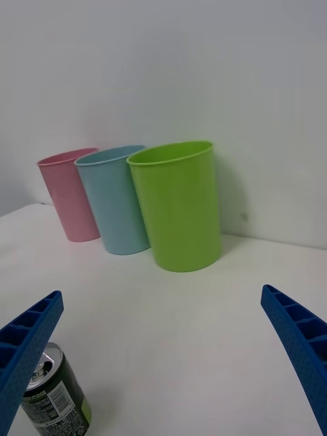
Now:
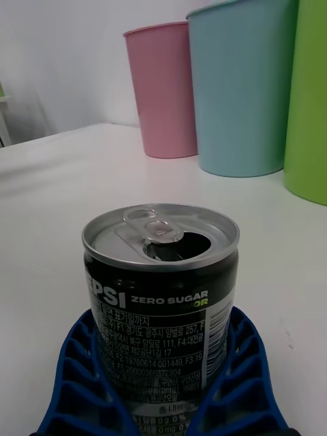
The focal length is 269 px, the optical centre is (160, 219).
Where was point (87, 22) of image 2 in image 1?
[9, 131]
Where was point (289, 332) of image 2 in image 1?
[130, 355]
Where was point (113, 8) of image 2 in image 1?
[29, 125]
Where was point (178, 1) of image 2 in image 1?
[76, 129]
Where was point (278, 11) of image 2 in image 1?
[124, 166]
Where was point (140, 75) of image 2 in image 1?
[53, 190]
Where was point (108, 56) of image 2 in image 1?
[30, 156]
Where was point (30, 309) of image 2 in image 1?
out of view
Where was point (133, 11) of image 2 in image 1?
[45, 130]
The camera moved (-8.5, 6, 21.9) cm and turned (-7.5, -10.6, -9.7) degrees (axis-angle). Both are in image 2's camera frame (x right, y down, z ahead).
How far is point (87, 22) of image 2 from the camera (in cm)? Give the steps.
In image 1: (9, 131)
Lens distortion: too large to triangulate
Depth by eye ≈ 81.2 cm
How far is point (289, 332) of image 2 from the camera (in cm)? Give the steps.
In image 1: (130, 355)
Lens distortion: small
With the camera's turn undone = (130, 355) rotated by (7.5, 10.6, 9.7) degrees = (162, 310)
Shift in x = 162 - 289 = -127 px
Pixels from centre = 162 - 160 = 2 px
Depth = (focal length * move right - pixels from centre * move ahead) / shift = (269 * (-8.5) - 2 * 21.9) / (-127) = (-2286.5 - 43.8) / (-127) = -2330.3 / (-127) = 18.3 cm
